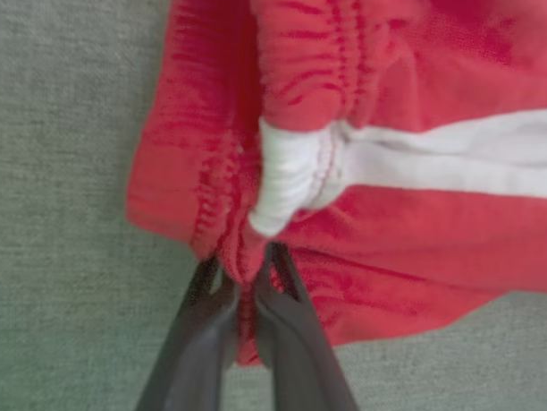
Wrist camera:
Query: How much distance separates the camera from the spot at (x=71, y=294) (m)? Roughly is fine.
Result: 0.10 metres
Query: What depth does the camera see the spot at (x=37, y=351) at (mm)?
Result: 94 millimetres
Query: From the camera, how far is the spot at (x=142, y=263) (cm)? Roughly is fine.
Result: 10 centimetres
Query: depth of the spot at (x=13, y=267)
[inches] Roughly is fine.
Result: 4 inches
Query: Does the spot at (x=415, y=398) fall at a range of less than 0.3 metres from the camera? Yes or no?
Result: Yes
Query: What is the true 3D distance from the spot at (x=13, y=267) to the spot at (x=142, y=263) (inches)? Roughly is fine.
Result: 1 inch
